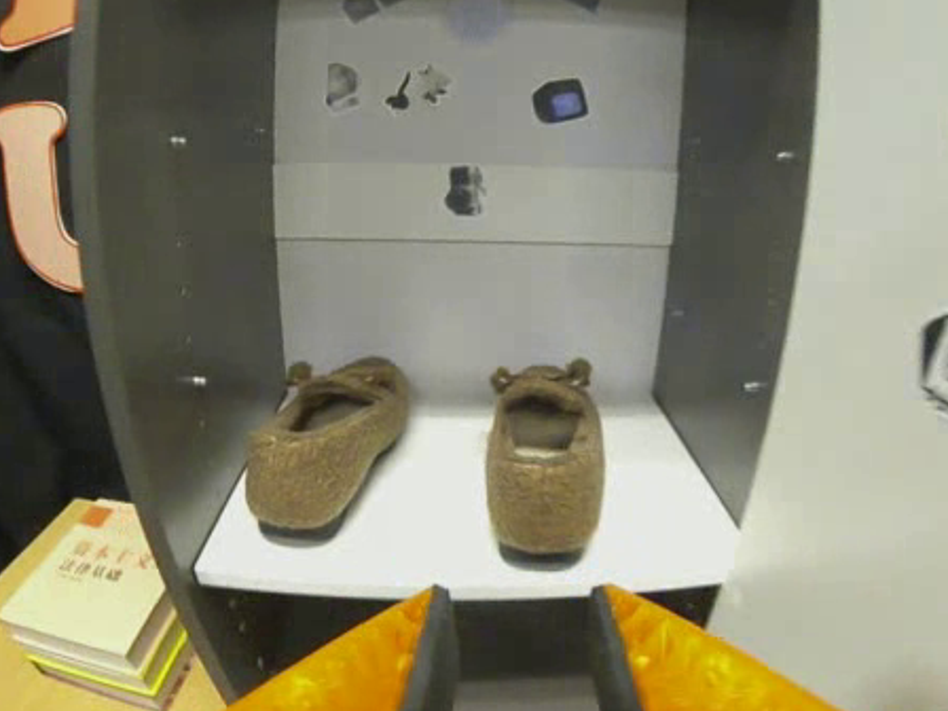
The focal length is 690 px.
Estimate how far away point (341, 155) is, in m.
0.56
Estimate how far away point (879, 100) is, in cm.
24.6
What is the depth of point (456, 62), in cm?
55.0
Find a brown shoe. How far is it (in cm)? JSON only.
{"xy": [549, 415], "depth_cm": 45.9}
